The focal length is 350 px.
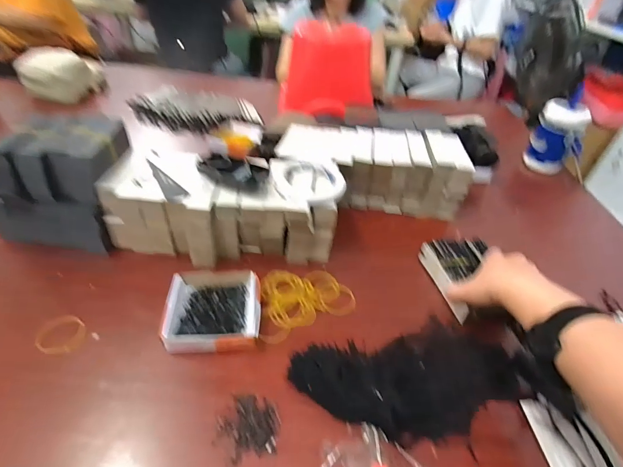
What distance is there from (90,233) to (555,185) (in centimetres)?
100.4

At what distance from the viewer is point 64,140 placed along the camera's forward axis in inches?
19.38

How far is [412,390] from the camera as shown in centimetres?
38.2

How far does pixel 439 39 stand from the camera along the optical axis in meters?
2.101

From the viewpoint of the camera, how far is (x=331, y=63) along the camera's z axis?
86.2 centimetres

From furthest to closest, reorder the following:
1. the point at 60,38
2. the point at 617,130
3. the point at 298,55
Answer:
the point at 617,130, the point at 60,38, the point at 298,55

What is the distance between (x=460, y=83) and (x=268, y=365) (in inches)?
86.84

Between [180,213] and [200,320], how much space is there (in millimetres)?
148

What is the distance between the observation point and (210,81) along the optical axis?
181.9 centimetres

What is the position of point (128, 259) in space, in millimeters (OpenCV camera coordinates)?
(-277, 39, 527)

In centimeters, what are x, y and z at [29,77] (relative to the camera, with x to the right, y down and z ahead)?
(-73.0, -40.3, 89.9)

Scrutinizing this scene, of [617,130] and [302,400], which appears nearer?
[302,400]

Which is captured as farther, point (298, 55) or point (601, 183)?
point (601, 183)

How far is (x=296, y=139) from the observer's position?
0.641m

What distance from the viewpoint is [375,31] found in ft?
4.582

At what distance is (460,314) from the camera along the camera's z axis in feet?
1.590

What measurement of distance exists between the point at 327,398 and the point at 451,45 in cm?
233.2

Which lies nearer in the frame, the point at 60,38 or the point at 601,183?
the point at 60,38

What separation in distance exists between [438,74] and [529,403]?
7.454ft

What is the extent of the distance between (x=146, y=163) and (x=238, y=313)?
0.282m

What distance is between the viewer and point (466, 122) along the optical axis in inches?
40.19

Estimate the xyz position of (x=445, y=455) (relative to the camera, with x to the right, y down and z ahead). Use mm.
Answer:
(137, 226, 354)

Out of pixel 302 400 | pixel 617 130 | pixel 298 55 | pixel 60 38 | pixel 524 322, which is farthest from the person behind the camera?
pixel 617 130
